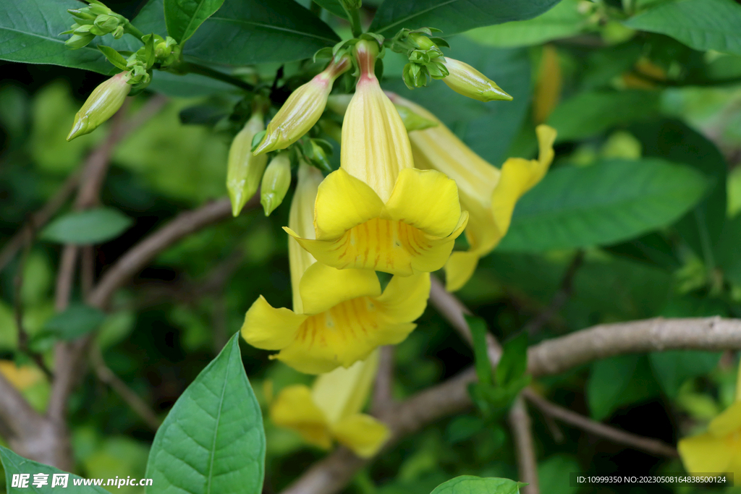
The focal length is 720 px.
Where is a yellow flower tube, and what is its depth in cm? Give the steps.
Position in the image: (380, 194)
Edges: (359, 43), (394, 274)
Span in the image = sqrt((394 - 359)^2 + (274 - 43)^2) = 234 px
True span ≈ 4.7 cm
Depth = focal length * true span / span in the image = 720 * 4.7 / 234 = 14.5 cm
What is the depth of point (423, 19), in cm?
15.5
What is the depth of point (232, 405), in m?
0.137
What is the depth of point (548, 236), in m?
0.223
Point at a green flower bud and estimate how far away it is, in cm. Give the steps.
Position in the image: (244, 164)
Edges: (236, 215), (253, 113)
Span in the image = sqrt((253 - 236)^2 + (215 - 113)^2) = 103 px
True span ≈ 2.2 cm
Depth = focal length * true span / span in the image = 720 * 2.2 / 103 = 15.4 cm
